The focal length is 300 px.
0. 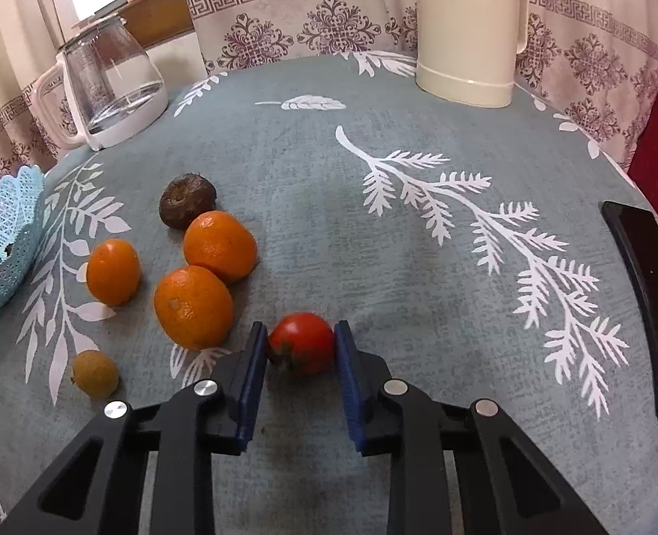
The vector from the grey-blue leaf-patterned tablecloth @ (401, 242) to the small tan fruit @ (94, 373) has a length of 17.6cm.
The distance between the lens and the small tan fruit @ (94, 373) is 11.1cm.
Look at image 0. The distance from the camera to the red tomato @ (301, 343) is 10.9cm.
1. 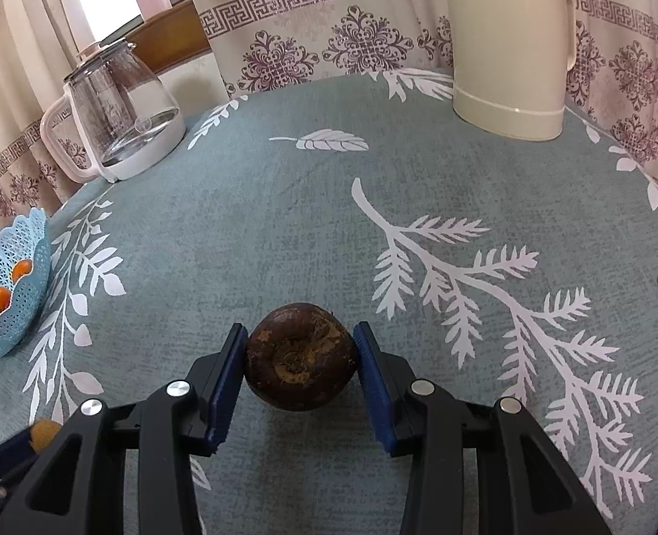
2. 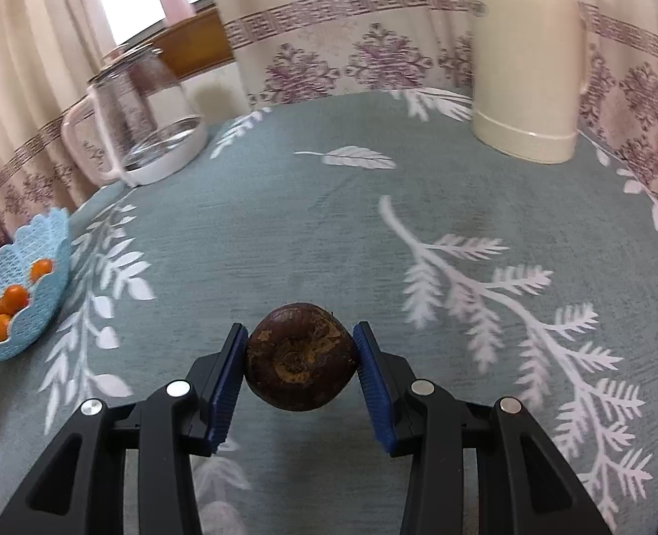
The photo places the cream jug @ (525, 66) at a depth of 17.8cm.
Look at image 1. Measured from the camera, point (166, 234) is 22.2cm away.
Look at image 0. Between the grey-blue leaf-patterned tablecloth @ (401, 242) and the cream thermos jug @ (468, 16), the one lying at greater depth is the cream thermos jug.
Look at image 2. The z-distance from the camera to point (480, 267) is 16.4cm.
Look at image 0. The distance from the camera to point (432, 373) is 12.0cm.
